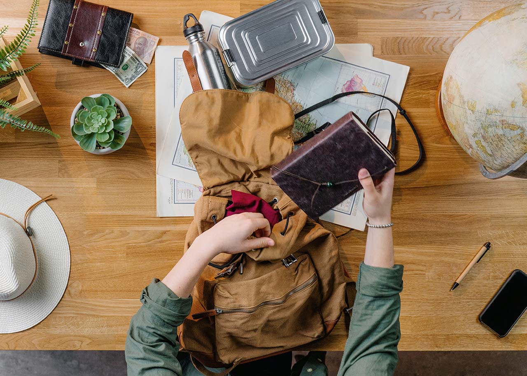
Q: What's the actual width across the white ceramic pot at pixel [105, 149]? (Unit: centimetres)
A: 12.6cm
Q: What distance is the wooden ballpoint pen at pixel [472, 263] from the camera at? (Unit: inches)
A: 45.5in
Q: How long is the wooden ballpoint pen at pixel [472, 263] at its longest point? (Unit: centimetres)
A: 13.5cm
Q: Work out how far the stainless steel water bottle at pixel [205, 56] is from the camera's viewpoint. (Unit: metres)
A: 1.084m
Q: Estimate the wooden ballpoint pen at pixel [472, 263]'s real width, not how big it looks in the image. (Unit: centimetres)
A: 1.1cm
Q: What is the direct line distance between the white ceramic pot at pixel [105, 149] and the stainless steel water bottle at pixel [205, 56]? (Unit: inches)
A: 11.1in
